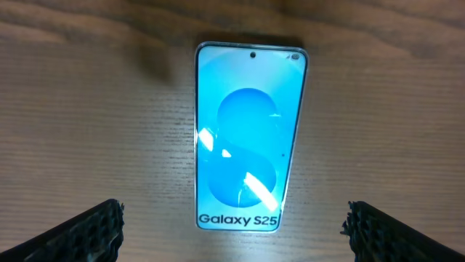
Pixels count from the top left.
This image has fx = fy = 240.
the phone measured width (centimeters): 6.9
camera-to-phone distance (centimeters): 14.6
